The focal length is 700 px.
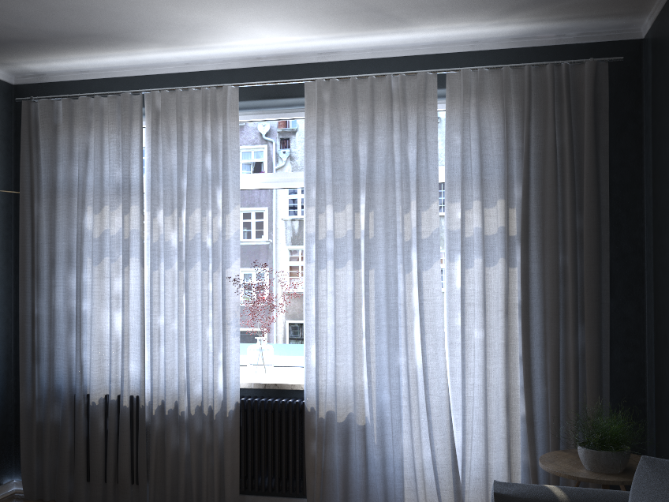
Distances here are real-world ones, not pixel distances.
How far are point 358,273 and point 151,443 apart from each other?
5.85ft

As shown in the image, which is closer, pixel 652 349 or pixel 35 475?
pixel 652 349

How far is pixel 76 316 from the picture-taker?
477 cm

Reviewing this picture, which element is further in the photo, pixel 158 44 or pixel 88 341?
pixel 88 341

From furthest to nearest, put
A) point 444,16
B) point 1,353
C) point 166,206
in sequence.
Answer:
point 1,353 > point 166,206 > point 444,16

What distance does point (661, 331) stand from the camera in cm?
376

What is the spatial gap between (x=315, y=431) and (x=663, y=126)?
8.77ft

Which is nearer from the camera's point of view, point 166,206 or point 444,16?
point 444,16

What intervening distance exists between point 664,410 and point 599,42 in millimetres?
2195

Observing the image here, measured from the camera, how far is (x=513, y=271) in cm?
410

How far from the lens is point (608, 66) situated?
4.23 metres

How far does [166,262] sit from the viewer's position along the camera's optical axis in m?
4.61

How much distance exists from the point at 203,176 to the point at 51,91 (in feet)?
4.77

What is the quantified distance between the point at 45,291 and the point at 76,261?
309mm

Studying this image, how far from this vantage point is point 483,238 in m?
4.16

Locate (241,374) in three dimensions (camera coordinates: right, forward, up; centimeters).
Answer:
(-65, 489, -87)

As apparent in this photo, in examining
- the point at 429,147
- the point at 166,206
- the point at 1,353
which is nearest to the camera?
the point at 429,147

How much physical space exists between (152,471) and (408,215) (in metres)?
2.35

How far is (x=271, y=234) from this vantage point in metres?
4.90

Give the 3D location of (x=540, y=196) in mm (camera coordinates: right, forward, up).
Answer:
(1216, 4133, 319)

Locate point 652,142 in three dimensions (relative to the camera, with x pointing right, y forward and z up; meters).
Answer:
(1.80, 3.96, 0.61)

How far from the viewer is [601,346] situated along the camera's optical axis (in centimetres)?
400

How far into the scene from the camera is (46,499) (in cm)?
477
